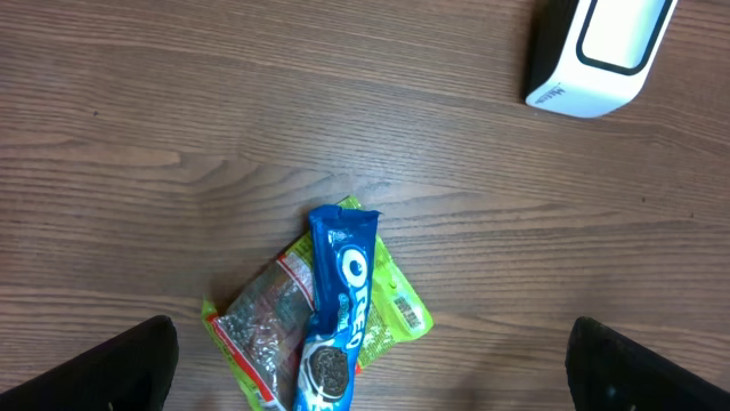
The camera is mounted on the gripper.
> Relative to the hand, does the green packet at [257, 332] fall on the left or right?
left
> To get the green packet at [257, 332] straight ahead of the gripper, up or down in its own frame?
down
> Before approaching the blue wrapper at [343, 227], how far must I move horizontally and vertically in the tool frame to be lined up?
left: 1.8 centimeters, down: 6.9 centimeters
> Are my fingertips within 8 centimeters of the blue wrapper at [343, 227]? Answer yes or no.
no
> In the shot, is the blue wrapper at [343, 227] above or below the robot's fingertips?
above
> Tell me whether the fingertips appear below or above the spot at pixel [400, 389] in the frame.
above
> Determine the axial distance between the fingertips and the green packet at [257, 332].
around 14.8 centimeters
